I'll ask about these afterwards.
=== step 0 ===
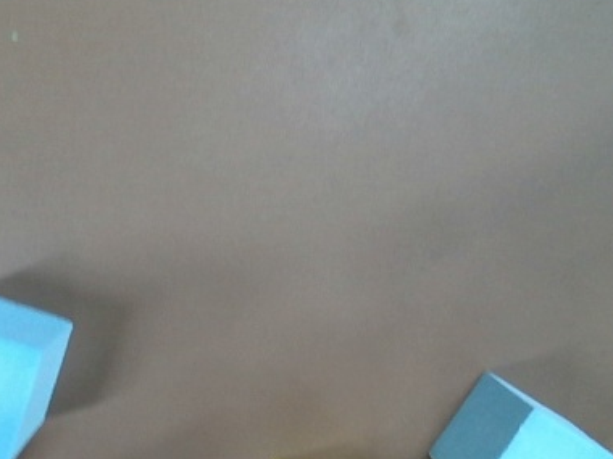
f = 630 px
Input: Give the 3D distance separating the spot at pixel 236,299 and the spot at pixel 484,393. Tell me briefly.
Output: Roughly 14.7 cm in a straight line.
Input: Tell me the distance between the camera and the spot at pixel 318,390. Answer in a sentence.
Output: It's about 34.8 cm away.
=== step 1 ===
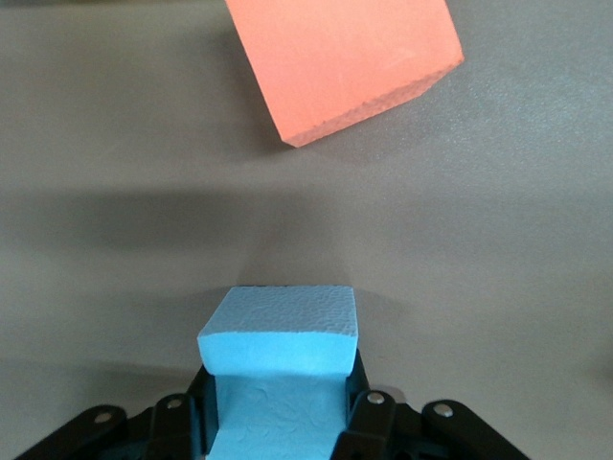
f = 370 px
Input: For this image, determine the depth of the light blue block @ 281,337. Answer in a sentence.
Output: It's roughly 12.8 cm from the lens.
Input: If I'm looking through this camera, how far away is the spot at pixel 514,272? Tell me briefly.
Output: Roughly 17.7 cm from the viewpoint.
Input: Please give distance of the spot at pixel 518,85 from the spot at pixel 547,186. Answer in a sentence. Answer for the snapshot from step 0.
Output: They're about 5.6 cm apart.
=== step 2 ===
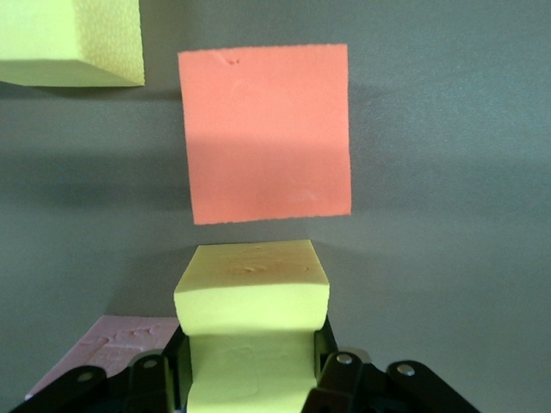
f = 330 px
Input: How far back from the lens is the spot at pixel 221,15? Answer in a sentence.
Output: I'd estimate 16.6 cm.
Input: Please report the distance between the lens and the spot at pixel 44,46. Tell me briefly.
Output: Maybe 11.3 cm.
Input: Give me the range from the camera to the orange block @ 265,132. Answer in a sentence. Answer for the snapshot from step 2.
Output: It's about 11.8 cm away.
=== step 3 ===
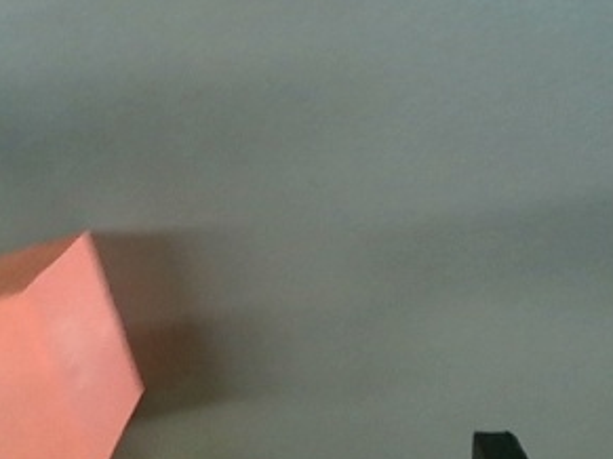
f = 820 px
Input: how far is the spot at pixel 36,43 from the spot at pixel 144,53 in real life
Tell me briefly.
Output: About 3.6 cm, straight-line.
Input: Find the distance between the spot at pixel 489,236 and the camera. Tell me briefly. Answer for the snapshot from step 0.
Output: Looks like 35.1 cm.
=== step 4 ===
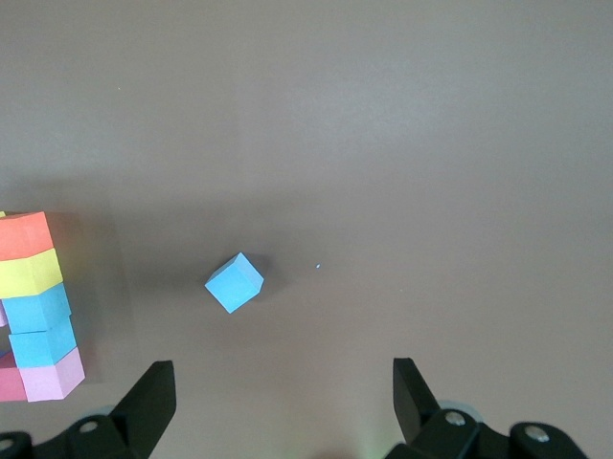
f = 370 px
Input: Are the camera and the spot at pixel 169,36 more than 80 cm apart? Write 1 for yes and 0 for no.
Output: 0
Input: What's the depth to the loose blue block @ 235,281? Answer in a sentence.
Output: I'd estimate 56.1 cm.
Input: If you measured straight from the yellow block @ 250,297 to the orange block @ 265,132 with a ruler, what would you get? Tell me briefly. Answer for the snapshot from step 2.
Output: Around 6.2 cm.
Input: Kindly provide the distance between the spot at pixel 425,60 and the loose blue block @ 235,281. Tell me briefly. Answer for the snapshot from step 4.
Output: About 43.5 cm, straight-line.
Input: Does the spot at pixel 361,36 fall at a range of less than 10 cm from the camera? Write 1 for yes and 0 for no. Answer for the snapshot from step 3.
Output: 0
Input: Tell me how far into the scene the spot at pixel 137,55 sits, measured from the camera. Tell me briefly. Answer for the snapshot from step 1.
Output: Estimated at 17.2 cm.
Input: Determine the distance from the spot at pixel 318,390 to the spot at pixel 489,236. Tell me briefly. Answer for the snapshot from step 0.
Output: Around 12.7 cm, point to point.
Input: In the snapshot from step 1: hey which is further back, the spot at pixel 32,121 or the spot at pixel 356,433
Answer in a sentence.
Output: The spot at pixel 32,121 sits farther back.
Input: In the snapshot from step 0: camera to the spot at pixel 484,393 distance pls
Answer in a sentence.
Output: It's roughly 34.7 cm from the lens.
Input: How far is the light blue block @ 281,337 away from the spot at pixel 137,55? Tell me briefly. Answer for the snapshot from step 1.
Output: Looks like 14.5 cm.
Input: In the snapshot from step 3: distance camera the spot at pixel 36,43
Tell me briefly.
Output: Maybe 26.4 cm.
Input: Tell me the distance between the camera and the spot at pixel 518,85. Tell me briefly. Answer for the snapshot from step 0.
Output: Roughly 34.6 cm.
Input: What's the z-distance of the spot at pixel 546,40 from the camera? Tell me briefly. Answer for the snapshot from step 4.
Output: About 53.6 cm.
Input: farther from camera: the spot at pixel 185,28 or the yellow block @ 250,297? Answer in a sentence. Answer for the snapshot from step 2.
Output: The spot at pixel 185,28 is further away.
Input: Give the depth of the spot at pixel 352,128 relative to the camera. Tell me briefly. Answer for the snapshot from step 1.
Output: Somewhere near 17.0 cm.
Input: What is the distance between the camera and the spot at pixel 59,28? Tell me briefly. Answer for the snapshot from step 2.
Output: 11.2 cm, roughly.
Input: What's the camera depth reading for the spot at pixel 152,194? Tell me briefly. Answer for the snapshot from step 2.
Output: 18.0 cm or so.
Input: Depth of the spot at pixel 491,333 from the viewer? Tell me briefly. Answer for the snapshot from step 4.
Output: About 63.8 cm.
